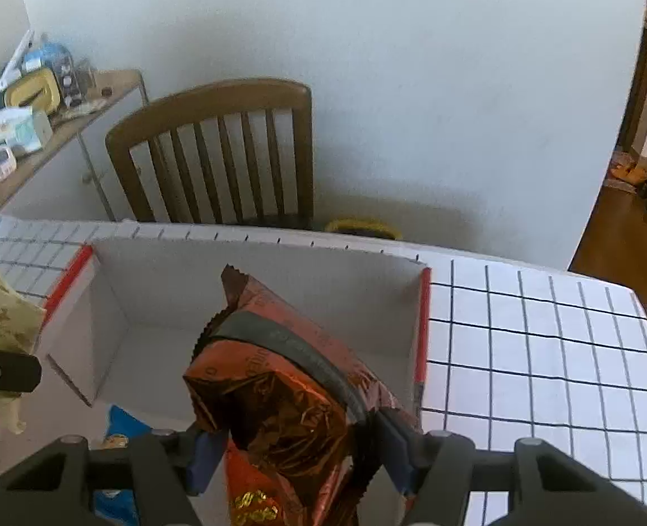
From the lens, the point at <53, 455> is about 6.9cm away.
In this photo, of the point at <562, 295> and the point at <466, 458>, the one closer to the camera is the point at <466, 458>.
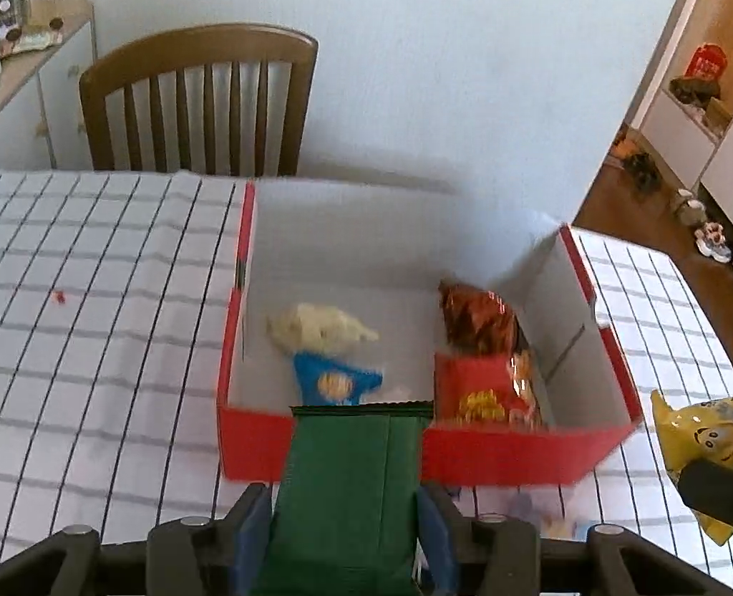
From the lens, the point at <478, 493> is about 38.4cm away.
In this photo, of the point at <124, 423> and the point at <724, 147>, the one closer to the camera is the point at <124, 423>.
